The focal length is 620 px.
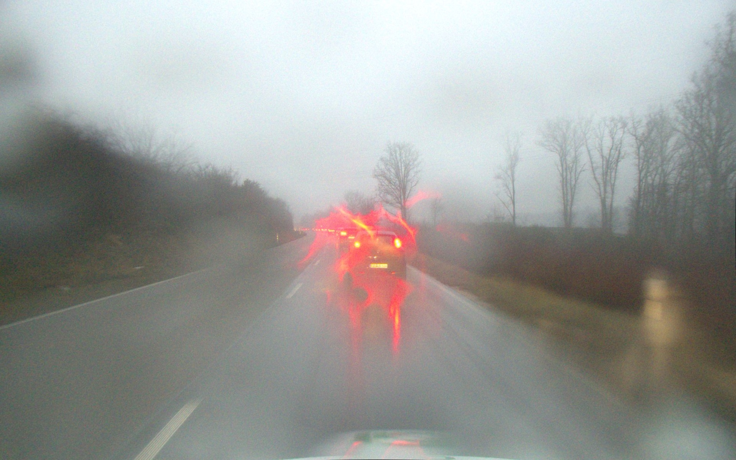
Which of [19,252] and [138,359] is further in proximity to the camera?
[19,252]

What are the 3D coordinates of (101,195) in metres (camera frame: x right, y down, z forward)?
(-11.35, -1.22, 25.73)

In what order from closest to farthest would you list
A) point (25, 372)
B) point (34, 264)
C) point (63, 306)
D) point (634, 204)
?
point (25, 372), point (634, 204), point (63, 306), point (34, 264)

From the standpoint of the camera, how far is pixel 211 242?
3948 centimetres

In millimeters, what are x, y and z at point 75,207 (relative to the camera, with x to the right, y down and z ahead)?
(-10533, -613, 21833)

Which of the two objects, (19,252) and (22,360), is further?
(19,252)

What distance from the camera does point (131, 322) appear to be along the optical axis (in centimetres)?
990

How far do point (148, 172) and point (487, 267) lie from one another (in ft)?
61.7

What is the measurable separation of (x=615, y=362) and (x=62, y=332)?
297 inches

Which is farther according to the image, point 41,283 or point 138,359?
point 41,283

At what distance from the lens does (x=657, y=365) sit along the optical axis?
6.77 meters

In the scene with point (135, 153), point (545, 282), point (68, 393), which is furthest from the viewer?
point (135, 153)

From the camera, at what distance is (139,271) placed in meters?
21.7

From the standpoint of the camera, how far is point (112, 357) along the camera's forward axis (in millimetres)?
7320

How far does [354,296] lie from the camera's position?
1660cm

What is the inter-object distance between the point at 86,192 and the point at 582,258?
18.0 metres

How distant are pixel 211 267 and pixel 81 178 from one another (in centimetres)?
635

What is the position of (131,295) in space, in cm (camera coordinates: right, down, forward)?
(-561, 153, 1430)

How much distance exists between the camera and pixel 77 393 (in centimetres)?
567

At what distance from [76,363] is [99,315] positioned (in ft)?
13.4

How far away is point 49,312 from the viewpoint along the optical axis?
11125 mm

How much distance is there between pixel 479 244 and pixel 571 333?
87.4 ft

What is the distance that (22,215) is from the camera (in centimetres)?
1864
